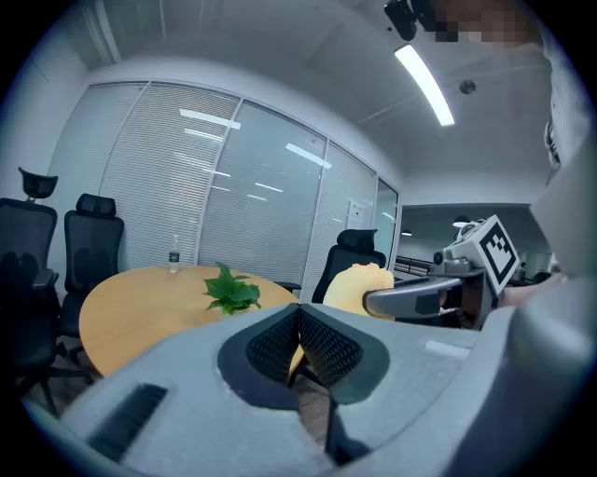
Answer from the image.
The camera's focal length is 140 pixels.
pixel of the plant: (230, 290)
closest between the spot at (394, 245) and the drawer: not in frame
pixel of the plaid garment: no plaid garment in this image
